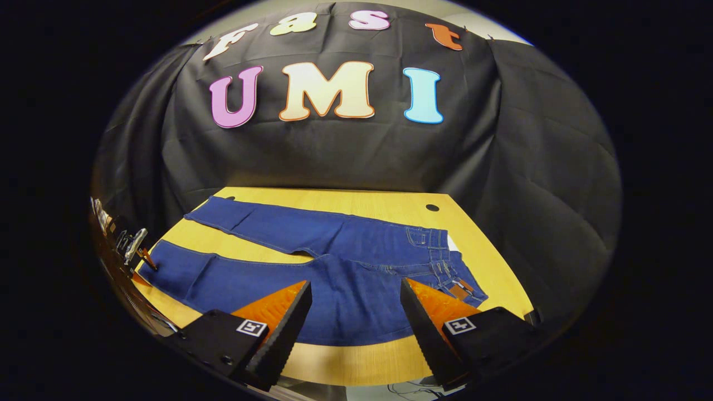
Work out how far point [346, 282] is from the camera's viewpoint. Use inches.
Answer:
approximately 12.3 inches
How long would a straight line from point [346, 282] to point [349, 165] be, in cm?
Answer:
approximately 47.3 centimeters
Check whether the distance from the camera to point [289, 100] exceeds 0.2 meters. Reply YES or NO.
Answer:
YES
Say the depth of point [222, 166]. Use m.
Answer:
approximately 0.581 meters
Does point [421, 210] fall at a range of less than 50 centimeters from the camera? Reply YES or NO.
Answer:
NO
